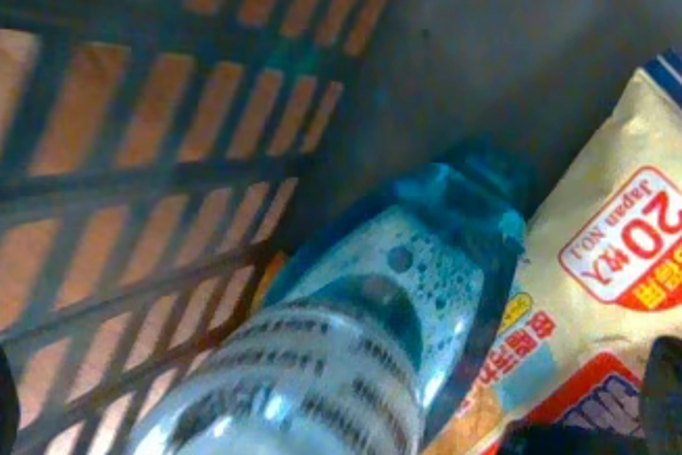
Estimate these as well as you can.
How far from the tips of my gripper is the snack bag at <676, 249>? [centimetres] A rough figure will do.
13
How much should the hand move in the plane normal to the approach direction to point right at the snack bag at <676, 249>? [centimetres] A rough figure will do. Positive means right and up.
[10, -4]
